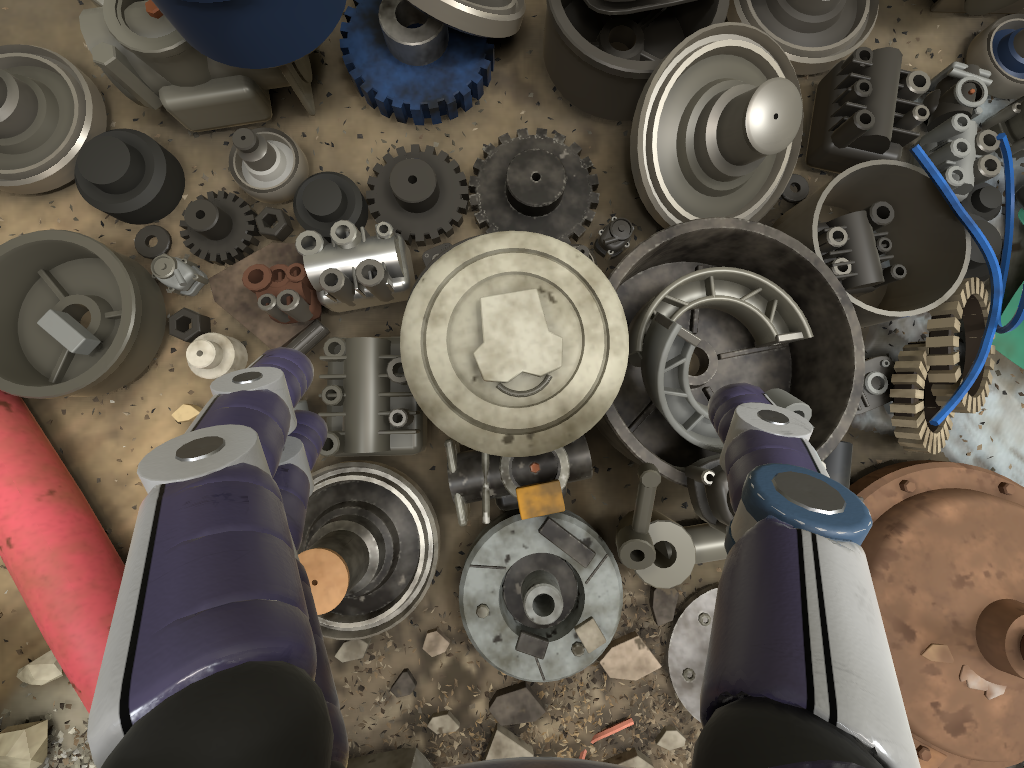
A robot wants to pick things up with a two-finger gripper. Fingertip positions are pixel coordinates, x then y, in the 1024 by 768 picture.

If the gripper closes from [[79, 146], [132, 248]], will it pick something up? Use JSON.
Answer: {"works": false, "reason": "blocked"}

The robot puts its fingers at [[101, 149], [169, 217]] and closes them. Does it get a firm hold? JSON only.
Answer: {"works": true}

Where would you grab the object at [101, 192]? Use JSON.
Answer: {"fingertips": [[74, 198], [195, 158]]}

